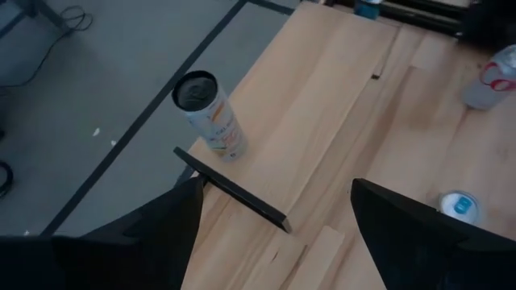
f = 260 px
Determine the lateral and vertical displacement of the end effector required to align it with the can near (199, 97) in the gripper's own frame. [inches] left by 3.0 inches, up by 0.4 inches
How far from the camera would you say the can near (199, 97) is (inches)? roughly 11.2 inches
